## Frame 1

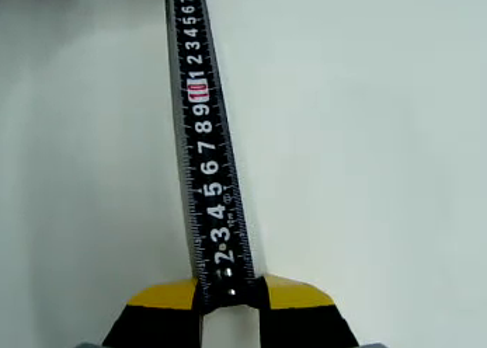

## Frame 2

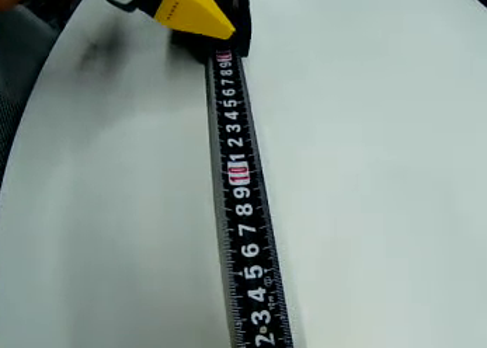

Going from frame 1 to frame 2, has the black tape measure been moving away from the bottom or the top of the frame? the top
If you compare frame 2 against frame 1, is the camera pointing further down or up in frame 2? up
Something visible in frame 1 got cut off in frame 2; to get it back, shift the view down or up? down
